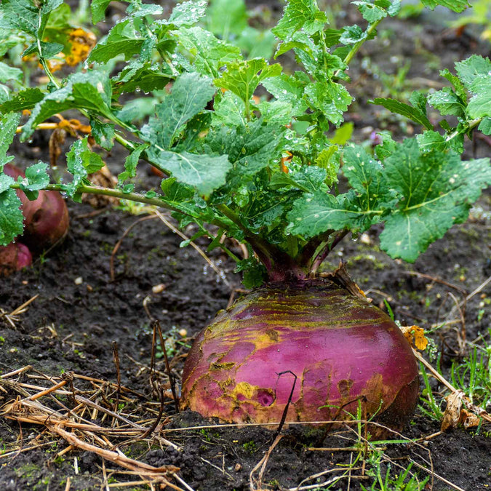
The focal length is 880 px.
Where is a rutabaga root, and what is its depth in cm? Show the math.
Location: (305, 349)
Edges: (188, 358), (414, 360)
Apparent size = √((414 − 188)² + (360 − 358)²) = 226 px
Actual size ≈ 13.5 cm
Distance = focal length × actual size ÷ apparent size = 880 × 13.5 ÷ 226 = 52.6 cm
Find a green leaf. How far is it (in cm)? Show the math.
Location: (73, 97)
Edges: (22, 129), (110, 83)
Apparent size = √((110 − 22)² + (129 − 83)²) = 99 px
Actual size ≈ 5.2 cm
Distance = focal length × actual size ÷ apparent size = 880 × 5.2 ÷ 99 = 46.2 cm
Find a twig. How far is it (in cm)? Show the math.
Location: (115, 456)
Edges: (46, 427), (170, 484)
Apparent size = √((170 − 46)² + (484 − 427)²) = 136 px
Actual size ≈ 7.5 cm
Distance = focal length × actual size ÷ apparent size = 880 × 7.5 ÷ 136 = 48.5 cm
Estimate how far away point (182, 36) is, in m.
0.549
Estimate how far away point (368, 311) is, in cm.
54.2
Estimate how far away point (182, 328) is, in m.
0.720
